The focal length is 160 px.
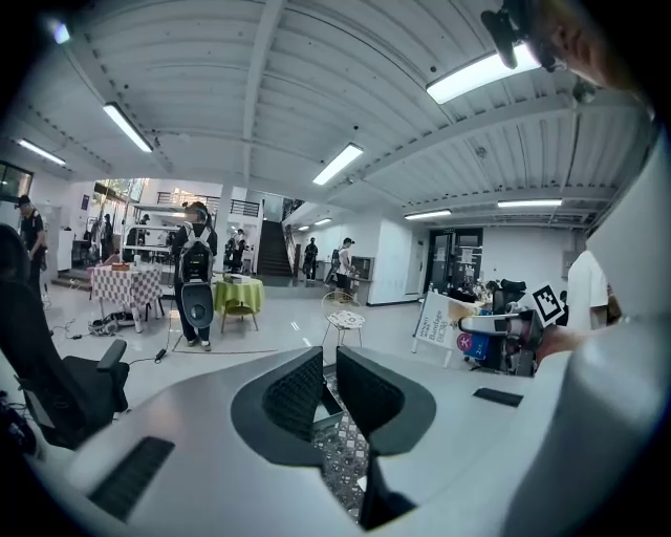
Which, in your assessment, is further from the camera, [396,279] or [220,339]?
[396,279]

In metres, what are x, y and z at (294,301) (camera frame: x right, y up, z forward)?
(-0.956, -0.795, 3.747)

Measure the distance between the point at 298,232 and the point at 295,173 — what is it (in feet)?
9.181

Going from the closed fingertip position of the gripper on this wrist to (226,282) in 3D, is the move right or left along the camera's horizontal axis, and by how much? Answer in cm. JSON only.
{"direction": "left", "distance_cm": 131.5}

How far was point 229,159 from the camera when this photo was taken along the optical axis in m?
2.392

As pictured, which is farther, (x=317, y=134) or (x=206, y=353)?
(x=317, y=134)

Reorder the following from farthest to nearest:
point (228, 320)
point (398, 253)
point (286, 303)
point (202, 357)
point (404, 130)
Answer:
point (398, 253) > point (286, 303) > point (228, 320) > point (404, 130) > point (202, 357)

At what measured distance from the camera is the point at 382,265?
4041mm

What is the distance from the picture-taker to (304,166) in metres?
2.701

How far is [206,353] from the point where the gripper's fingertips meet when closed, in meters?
2.030

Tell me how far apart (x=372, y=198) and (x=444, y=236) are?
2.878 m

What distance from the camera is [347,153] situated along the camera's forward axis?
1.667 m

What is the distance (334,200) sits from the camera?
13.610 feet

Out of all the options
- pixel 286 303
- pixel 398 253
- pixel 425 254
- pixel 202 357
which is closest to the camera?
pixel 202 357

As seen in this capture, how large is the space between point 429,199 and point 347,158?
268.1 cm

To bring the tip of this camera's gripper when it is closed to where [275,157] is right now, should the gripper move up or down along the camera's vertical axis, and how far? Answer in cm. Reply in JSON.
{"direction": "up", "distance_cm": 208.5}

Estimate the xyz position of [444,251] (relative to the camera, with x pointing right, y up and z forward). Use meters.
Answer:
(3.655, 0.591, 4.578)

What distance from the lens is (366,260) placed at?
4.129 metres

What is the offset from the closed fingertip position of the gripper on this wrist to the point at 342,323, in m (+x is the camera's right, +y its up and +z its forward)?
(0.089, -0.531, 1.524)

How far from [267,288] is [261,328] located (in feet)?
5.640

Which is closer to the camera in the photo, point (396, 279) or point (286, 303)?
point (286, 303)

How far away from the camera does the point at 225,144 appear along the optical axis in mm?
1916

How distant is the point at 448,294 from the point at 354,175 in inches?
105.82

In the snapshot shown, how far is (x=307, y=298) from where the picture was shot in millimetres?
4171

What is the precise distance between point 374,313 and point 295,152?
3662 millimetres

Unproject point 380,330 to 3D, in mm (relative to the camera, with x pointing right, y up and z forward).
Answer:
(832, -1104, 2643)

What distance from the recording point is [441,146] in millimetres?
1405
